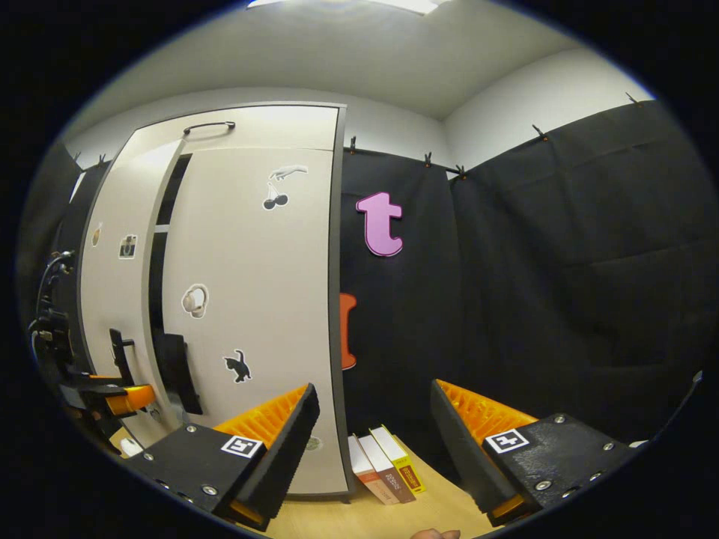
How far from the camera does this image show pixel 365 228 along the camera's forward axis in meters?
0.903

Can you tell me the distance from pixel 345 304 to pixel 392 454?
584 millimetres

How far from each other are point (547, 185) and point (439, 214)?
544 millimetres

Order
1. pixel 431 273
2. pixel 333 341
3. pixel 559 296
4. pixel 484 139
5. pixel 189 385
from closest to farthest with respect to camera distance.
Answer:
pixel 189 385 < pixel 333 341 < pixel 559 296 < pixel 431 273 < pixel 484 139

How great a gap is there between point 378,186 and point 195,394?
1.002m

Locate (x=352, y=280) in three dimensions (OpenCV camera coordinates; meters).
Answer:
(-0.026, 0.045, 0.867)

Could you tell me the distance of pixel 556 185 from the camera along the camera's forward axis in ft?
2.227

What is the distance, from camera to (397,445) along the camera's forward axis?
38.4cm

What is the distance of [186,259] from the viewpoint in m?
0.260

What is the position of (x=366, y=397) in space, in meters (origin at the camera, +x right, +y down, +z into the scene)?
(0.022, 0.563, 0.804)

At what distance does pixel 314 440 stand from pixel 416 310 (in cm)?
71.2

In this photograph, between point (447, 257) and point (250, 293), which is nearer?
point (250, 293)

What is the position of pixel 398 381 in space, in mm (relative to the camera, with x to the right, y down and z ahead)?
(153, 504, 846)

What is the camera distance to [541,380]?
0.630m

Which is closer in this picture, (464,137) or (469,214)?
(469,214)

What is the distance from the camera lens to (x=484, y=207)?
1041 mm

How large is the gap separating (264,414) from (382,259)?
0.841 m

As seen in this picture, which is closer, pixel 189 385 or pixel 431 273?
pixel 189 385

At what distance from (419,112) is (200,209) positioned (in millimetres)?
2718

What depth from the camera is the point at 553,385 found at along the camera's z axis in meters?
0.569

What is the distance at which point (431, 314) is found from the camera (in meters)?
0.938

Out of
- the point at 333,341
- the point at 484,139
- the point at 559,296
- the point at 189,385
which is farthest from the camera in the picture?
the point at 484,139

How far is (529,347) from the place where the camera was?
728mm
